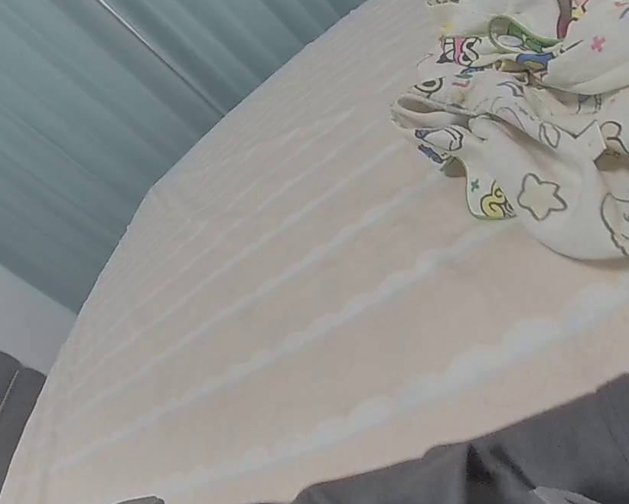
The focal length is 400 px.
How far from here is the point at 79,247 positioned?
6.879 ft

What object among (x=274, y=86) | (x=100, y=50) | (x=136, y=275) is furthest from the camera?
(x=100, y=50)

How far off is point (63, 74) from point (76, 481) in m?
1.746

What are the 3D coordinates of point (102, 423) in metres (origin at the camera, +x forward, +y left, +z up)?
(0.415, 0.256, -0.197)

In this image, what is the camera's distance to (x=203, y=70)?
1.530m

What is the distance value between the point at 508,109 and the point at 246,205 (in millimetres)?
370

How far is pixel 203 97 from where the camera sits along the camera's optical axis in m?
1.600

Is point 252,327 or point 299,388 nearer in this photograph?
point 299,388

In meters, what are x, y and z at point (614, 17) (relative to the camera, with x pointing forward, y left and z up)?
(0.141, -0.134, 0.112)

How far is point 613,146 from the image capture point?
0.137 meters

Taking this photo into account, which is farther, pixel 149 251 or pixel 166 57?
pixel 166 57

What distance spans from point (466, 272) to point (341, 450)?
0.376 ft

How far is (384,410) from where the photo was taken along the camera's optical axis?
18.3cm

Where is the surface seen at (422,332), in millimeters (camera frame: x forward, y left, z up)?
(198, -56, -41)

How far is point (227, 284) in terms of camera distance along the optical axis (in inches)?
15.55

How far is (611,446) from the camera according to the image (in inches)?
4.07

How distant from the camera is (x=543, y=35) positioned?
201 millimetres

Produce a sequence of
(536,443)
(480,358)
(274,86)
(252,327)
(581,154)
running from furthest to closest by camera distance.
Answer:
(274,86)
(252,327)
(480,358)
(581,154)
(536,443)

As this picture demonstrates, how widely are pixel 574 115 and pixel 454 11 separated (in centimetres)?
12.9

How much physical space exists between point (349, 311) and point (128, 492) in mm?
253

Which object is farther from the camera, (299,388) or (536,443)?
(299,388)

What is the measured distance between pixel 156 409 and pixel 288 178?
0.289 m

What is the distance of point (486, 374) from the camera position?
15.9cm
